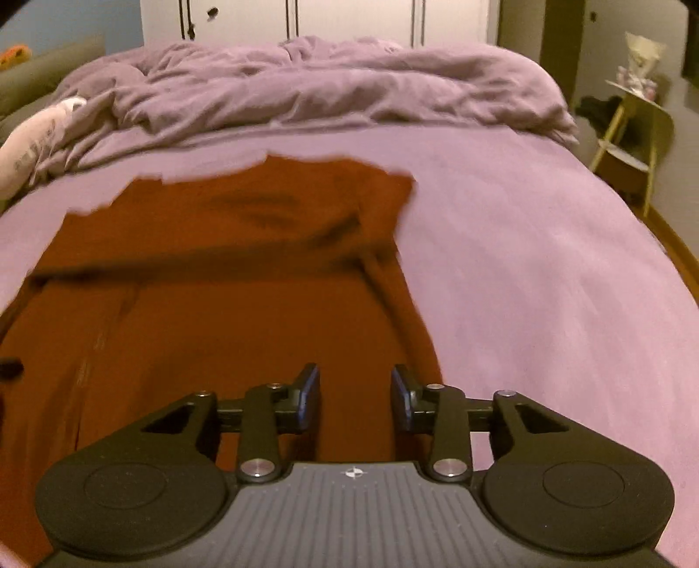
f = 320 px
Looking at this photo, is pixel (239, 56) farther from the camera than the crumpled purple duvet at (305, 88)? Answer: yep
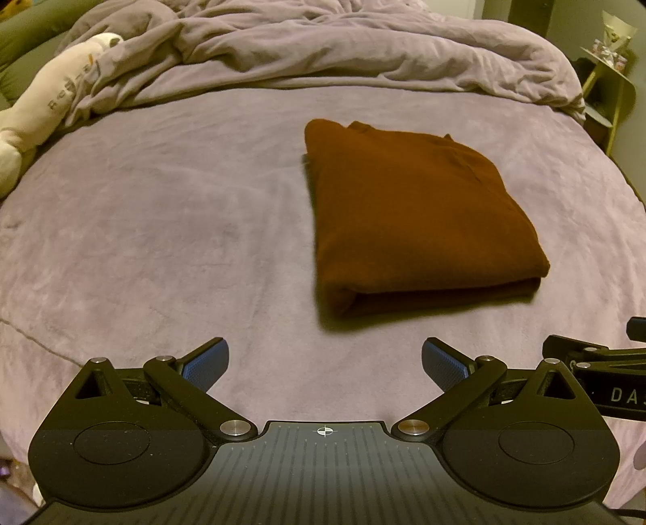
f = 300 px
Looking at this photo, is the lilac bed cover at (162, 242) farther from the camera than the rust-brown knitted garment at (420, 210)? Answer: yep
